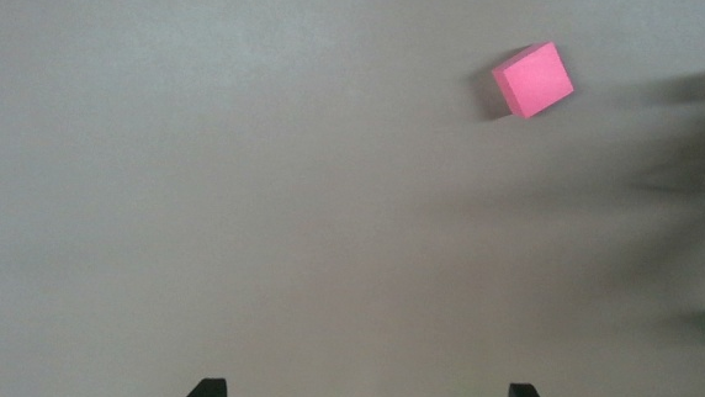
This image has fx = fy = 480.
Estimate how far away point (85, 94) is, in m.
0.57
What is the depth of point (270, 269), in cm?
64.3
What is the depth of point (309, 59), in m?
0.56
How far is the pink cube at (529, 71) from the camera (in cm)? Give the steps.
True size ≈ 6.5 cm
Endpoints: (520, 52), (547, 106)
Size in the image = √((547 - 520)² + (106 - 52)²) = 60 px
Distance from the camera = focal length × true size / size in the image = 480 × 6.5 / 60 = 52.0 cm
